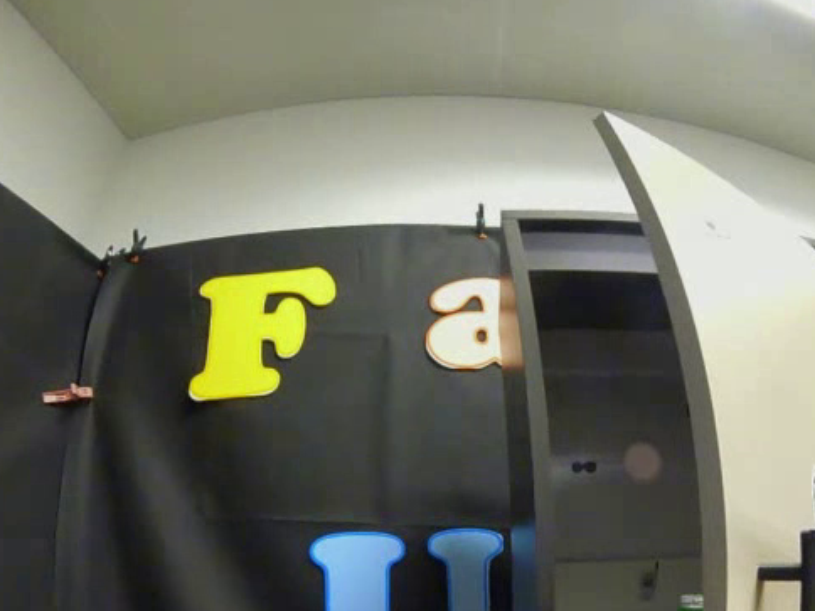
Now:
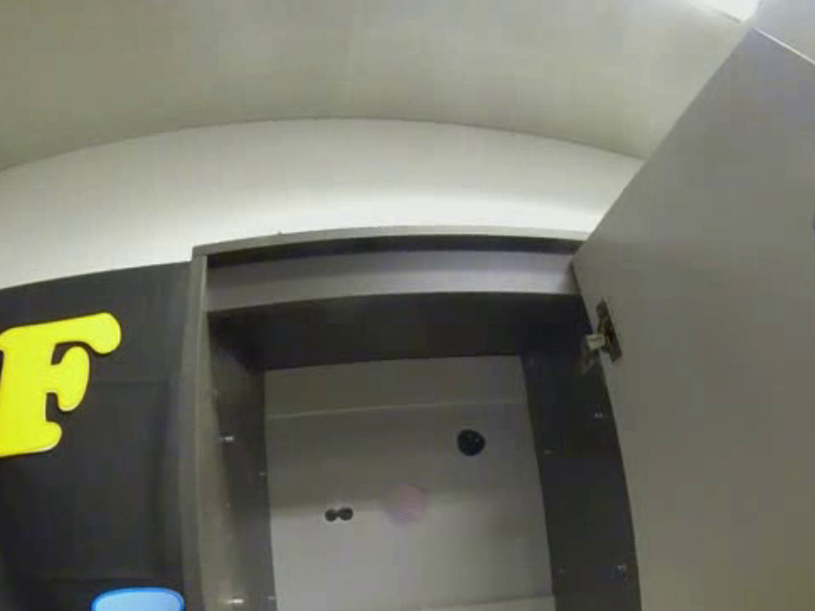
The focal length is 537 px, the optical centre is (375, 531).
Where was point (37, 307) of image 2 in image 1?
[237, 259]
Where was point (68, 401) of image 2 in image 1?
[286, 348]
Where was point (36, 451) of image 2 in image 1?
[254, 395]
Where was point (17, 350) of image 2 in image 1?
[226, 299]
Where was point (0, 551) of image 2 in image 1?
[211, 493]
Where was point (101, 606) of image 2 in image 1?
[320, 549]
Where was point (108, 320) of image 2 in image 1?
[321, 274]
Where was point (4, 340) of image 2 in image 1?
[210, 289]
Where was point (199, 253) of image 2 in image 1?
[506, 216]
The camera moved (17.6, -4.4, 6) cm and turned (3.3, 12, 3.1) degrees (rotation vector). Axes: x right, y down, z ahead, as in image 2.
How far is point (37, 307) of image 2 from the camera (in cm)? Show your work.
In image 1: (237, 259)
Lens distortion: too large to triangulate
Estimated depth: about 85.4 cm
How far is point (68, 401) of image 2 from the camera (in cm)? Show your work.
In image 1: (286, 348)
Lens distortion: too large to triangulate
Estimated depth: about 83.2 cm
